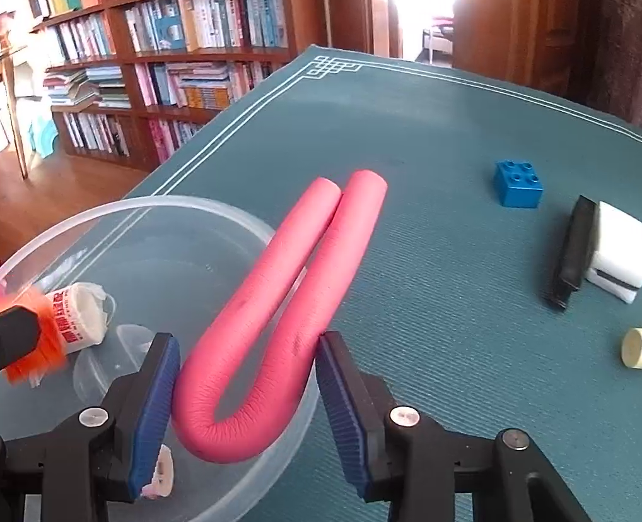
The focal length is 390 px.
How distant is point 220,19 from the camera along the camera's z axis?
3.485 feet

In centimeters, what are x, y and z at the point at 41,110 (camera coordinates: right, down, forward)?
(-158.0, -88.3, 168.5)

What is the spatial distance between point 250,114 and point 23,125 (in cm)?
222.6

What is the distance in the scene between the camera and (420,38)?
2.568 metres

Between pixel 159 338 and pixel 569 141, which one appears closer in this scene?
pixel 159 338

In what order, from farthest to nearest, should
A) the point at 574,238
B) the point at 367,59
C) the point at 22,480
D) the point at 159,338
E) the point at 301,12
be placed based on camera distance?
1. the point at 301,12
2. the point at 367,59
3. the point at 574,238
4. the point at 159,338
5. the point at 22,480

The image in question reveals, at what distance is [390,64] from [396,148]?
229 millimetres

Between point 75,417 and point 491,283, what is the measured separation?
22.5 cm

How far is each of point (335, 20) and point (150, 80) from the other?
31.30 inches

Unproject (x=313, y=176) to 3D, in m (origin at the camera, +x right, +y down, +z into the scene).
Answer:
(-0.005, -0.067, 0.304)

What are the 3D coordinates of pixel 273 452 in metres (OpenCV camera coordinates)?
(-0.015, 0.071, 0.131)

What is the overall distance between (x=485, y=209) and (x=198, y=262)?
20.7 cm

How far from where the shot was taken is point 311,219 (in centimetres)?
13.8

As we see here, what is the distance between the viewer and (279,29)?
3.360 feet

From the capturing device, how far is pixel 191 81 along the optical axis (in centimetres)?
127.4

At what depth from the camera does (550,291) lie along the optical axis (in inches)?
8.44

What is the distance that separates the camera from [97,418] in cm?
6.9

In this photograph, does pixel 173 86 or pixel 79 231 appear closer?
pixel 79 231

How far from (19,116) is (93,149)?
23.73 inches

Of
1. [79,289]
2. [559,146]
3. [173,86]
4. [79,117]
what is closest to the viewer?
[79,289]

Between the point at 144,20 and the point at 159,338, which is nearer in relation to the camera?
the point at 159,338

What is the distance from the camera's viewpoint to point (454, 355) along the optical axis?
195mm

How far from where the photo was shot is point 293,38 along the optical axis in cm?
96.7
